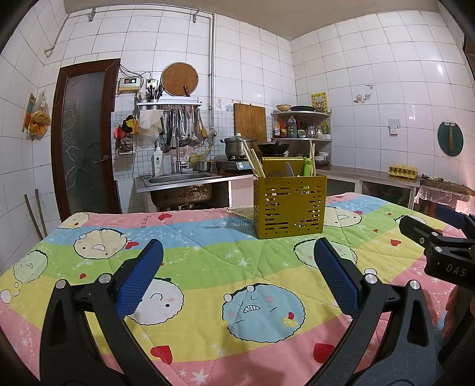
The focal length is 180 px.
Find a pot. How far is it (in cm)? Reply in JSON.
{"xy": [234, 144], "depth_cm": 148.3}
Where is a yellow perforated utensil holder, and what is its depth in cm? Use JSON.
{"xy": [289, 205], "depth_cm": 36.3}
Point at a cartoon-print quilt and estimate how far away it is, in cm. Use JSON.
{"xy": [234, 307], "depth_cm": 18.9}
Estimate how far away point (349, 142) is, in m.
1.80
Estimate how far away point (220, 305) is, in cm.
19.2
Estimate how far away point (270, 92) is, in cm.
206.1
